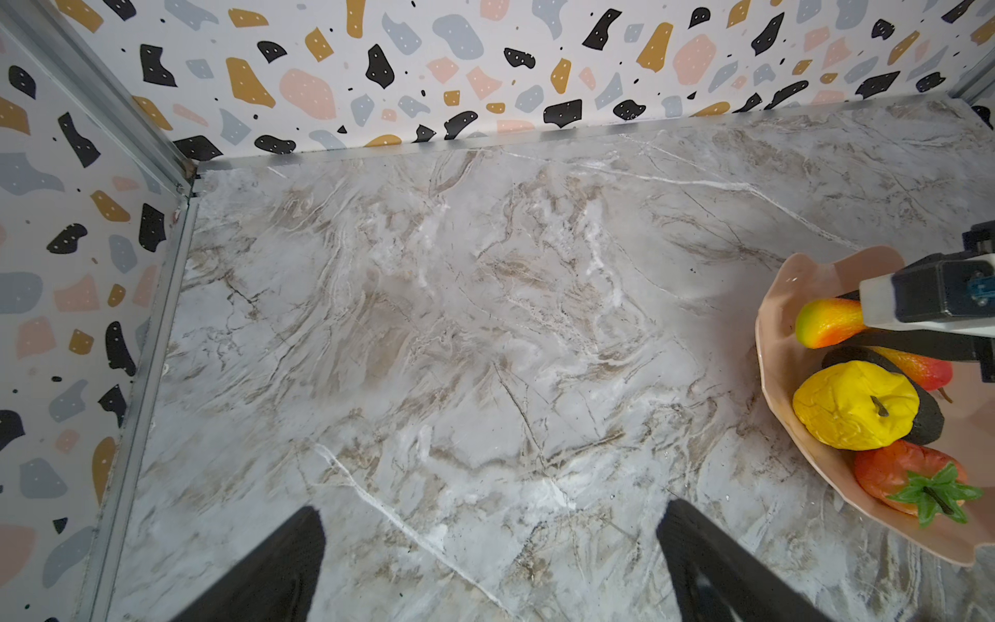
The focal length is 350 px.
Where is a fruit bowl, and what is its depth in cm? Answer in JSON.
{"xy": [806, 281], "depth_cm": 34.5}
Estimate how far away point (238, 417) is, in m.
0.325
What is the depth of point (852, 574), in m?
0.288
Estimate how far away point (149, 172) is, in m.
0.437
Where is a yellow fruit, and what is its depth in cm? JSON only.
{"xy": [855, 405], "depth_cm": 27.1}
